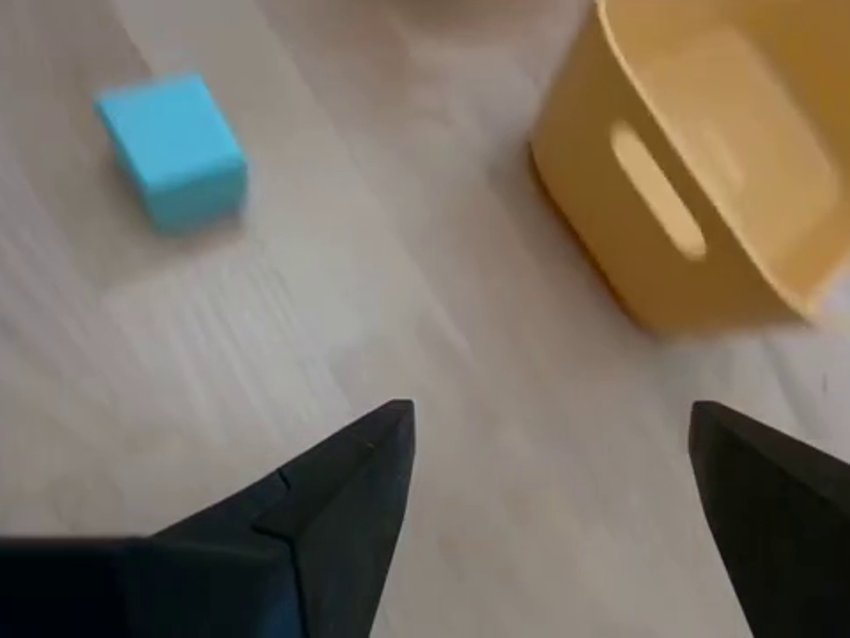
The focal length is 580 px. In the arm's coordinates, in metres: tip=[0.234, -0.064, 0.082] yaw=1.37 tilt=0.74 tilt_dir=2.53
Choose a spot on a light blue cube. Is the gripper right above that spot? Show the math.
Light blue cube: at (181, 156)
Going straight down, the gripper lands at: (431, 458)
Error right in the image ≈ -0.083 m
Error up in the image ≈ 0.079 m
Image right, in the arm's axes = (cos(yaw), sin(yaw)) = (cos(1.37), sin(1.37)) = (0.199, 0.980)
Image up, in the arm's axes = (-sin(yaw), cos(yaw)) = (-0.980, 0.199)
Move = error right × image right + error up × image up = -0.083 × (0.199, 0.980) + 0.079 × (-0.980, 0.199) = (-0.094, -0.066) m
Goal = tip + move = (0.234, -0.064) + (-0.094, -0.066) = (0.140, -0.130) m
Distance to move = √((-0.094)² + (-0.066)²) = 0.115 m
Lined up (within 0.02 m)? 0.115 ≥ 0.02, so no
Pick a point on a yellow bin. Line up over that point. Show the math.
Yellow bin: at (748, 139)
Going straight down, the gripper lands at: (431, 458)
Error right in the image ≈ 0.166 m
Error up in the image ≈ 0.169 m
Image right, in the arm's axes = (cos(yaw), sin(yaw)) = (cos(1.37), sin(1.37)) = (0.199, 0.980)
Image up, in the arm's axes = (-sin(yaw), cos(yaw)) = (-0.980, 0.199)
Move = error right × image right + error up × image up = 0.166 × (0.199, 0.980) + 0.169 × (-0.980, 0.199) = (-0.133, 0.196) m
Goal = tip + move = (0.234, -0.064) + (-0.133, 0.196) = (0.101, 0.132) m
Distance to move = √((-0.133)² + 0.196²) = 0.237 m
Lined up already (within 0.02 m)? 0.237 ≥ 0.02, so no
